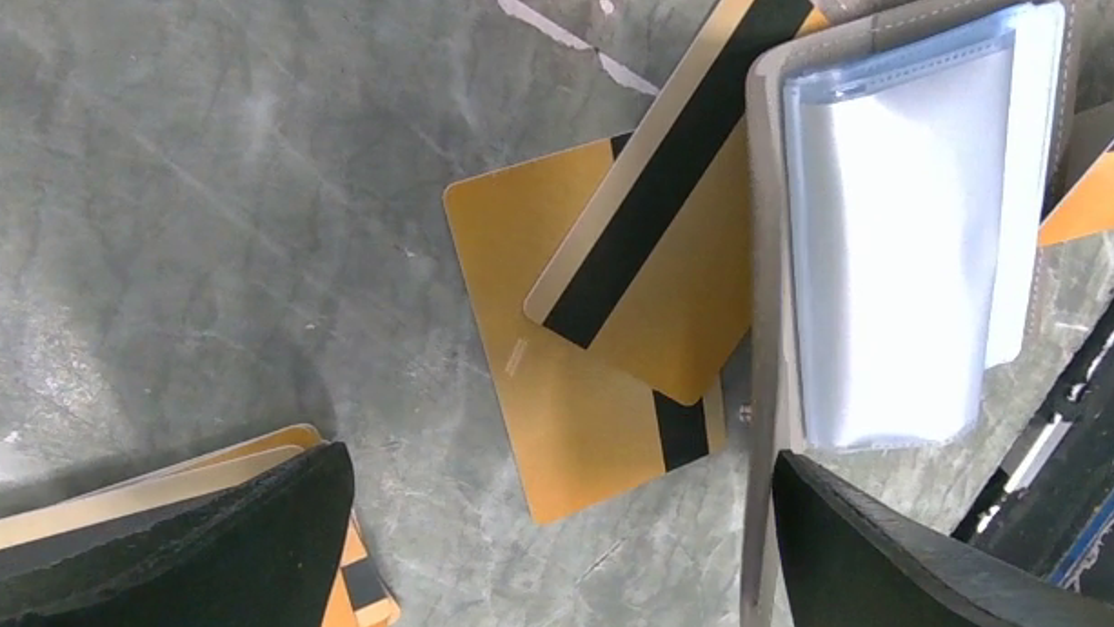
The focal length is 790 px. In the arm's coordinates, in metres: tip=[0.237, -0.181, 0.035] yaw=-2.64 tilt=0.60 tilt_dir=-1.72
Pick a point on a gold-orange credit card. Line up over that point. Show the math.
Gold-orange credit card: at (640, 297)
Where the gripper would land: (516, 405)
Gap right in the image ≈ 0.029 m
Gap up in the image ≈ 0.022 m
Image right, in the arm's axes = (cos(yaw), sin(yaw)) = (cos(-2.64), sin(-2.64)) = (-0.877, -0.481)
Image up, in the arm's axes = (-sin(yaw), cos(yaw)) = (0.481, -0.877)
Move = gap right * image right + gap up * image up = 0.029 * (-0.877, -0.481) + 0.022 * (0.481, -0.877) = (-0.015, -0.033) m
Goal = tip + move = (0.237, -0.181) + (-0.015, -0.033) = (0.222, -0.214) m
Length of the move = sqrt((-0.015)^2 + (-0.033)^2) = 0.036 m
Lined up to begin with (within 0.02 m)? 0.036 >= 0.02, so no
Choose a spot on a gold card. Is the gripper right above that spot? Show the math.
Gold card: at (602, 433)
Where the gripper would land: (516, 405)
Gap right in the image ≈ 0.021 m
Gap up in the image ≈ -0.012 m
Image right, in the arm's axes = (cos(yaw), sin(yaw)) = (cos(-2.64), sin(-2.64)) = (-0.877, -0.481)
Image up, in the arm's axes = (-sin(yaw), cos(yaw)) = (0.481, -0.877)
Move = gap right * image right + gap up * image up = 0.021 * (-0.877, -0.481) + (-0.012) * (0.481, -0.877) = (-0.024, 0.000) m
Goal = tip + move = (0.237, -0.181) + (-0.024, 0.000) = (0.213, -0.181) m
Length of the move = sqrt((-0.024)^2 + 0.000^2) = 0.024 m
Lined up (within 0.02 m)? 0.024 >= 0.02, so no
